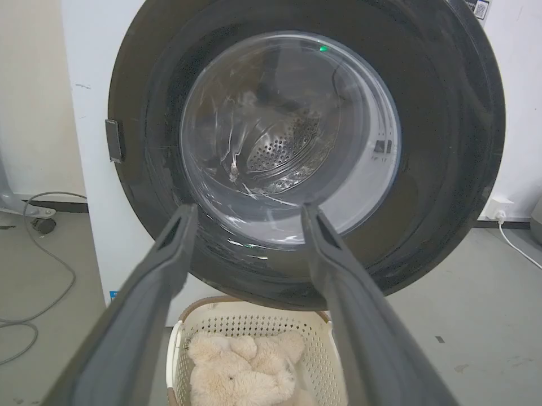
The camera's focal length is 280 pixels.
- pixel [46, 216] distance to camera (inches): 35
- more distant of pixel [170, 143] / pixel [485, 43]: pixel [170, 143]
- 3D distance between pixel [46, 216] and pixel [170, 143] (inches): 31
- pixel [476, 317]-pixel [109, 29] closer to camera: pixel [109, 29]
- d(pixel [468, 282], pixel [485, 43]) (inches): 39
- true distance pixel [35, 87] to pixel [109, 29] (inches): 28
